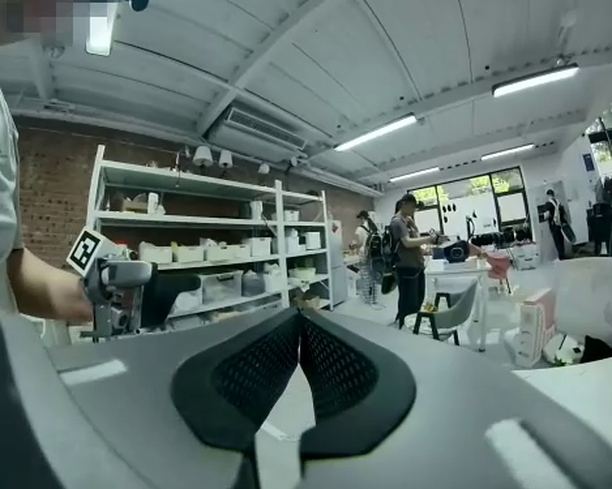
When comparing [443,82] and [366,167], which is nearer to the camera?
[443,82]

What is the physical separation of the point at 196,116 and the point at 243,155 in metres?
0.881

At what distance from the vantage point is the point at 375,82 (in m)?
1.738

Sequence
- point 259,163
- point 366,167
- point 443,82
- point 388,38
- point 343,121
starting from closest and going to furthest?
point 388,38
point 443,82
point 343,121
point 259,163
point 366,167

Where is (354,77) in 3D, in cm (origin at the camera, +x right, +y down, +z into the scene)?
(55.0, -180.7, 166.2)

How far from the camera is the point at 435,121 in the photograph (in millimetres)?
2479

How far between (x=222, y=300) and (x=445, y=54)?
3457mm

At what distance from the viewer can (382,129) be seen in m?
2.168

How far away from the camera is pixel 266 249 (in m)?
2.400

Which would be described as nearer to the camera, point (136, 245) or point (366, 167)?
point (136, 245)

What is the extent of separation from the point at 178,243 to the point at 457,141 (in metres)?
5.143

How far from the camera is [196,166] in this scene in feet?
7.106

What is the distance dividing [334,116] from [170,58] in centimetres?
216.8

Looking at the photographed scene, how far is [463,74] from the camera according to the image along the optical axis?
1411 mm

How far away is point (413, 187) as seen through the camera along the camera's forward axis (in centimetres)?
490.3

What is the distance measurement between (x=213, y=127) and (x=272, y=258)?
6.253 ft

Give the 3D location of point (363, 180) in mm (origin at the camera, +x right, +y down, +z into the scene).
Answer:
(1532, -1660, 4901)

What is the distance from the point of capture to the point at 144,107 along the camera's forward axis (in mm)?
1653

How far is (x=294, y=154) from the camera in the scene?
117.20 inches

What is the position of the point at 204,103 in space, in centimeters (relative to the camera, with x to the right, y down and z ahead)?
(-125.8, -167.6, 185.1)

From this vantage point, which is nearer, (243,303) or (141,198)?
(141,198)

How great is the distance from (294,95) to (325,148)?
132.3 centimetres

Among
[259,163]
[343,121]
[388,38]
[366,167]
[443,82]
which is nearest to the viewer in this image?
[388,38]
